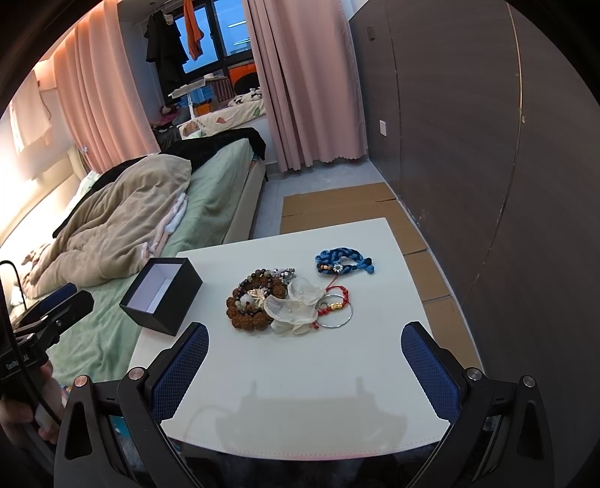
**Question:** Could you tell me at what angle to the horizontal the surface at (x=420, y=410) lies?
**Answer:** Around 0 degrees.

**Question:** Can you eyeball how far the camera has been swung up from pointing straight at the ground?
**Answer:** Around 51 degrees.

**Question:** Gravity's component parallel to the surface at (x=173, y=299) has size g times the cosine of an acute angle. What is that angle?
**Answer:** Around 2 degrees.

